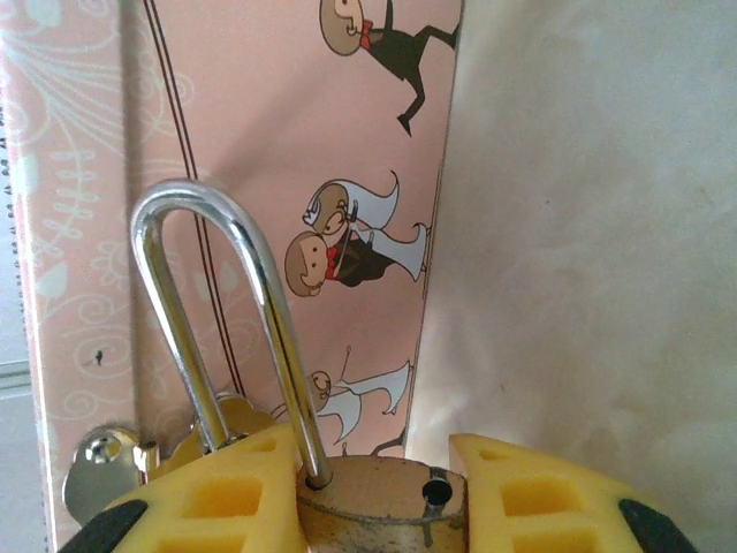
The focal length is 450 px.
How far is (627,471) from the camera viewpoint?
0.268 feet

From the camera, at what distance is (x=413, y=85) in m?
0.10

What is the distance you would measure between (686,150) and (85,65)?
0.09 m

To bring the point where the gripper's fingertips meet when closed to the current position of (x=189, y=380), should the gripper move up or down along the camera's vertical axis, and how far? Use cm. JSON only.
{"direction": "up", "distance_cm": 1.8}

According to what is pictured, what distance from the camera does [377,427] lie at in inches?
4.84

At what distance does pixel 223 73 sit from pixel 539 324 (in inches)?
3.05

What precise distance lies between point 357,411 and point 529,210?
64mm

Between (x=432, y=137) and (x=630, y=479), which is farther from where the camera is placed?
(x=432, y=137)

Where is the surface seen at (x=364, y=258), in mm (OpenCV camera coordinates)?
(-1, -5, 104)

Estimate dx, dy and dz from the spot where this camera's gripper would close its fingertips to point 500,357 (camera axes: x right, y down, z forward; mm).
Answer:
(29, -18, 10)

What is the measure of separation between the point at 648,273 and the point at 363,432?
77 millimetres

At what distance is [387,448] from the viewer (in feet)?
0.42

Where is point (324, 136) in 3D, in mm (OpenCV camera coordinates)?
(-9, -29, 90)

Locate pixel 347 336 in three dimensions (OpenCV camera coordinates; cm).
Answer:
(-0.5, 1.3, 10.7)

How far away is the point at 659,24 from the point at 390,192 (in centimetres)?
5.6

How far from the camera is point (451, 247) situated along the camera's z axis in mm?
112

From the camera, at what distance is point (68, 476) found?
77mm

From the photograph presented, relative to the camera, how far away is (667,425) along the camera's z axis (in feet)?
0.25

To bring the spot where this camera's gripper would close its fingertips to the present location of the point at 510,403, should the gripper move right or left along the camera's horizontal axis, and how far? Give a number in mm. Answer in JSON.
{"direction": "right", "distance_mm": 31}

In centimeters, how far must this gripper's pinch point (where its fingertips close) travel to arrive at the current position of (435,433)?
3.4

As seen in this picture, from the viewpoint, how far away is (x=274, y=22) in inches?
3.14

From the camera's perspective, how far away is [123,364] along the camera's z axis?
77 millimetres

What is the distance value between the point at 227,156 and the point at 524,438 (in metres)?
0.08

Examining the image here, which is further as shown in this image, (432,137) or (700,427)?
(432,137)

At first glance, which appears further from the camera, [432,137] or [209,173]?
[432,137]
